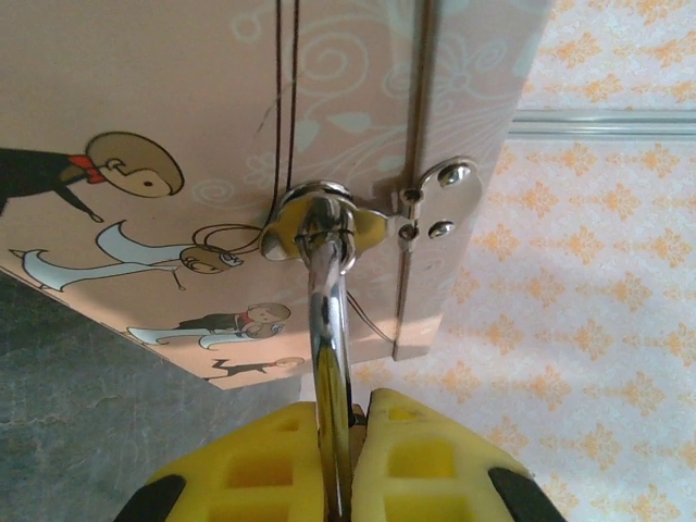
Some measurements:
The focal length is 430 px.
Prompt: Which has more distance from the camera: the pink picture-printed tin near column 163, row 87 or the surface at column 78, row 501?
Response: My answer is the surface at column 78, row 501.

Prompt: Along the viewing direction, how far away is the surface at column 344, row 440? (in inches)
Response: I'd estimate 2.6 in.

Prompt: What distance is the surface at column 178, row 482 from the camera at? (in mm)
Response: Around 61 mm.

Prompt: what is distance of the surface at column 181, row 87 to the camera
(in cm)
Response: That's 5.3 cm.

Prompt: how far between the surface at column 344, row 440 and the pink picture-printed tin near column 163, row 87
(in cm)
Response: Close to 5.6 cm.

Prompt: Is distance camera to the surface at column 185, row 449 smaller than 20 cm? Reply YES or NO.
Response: NO

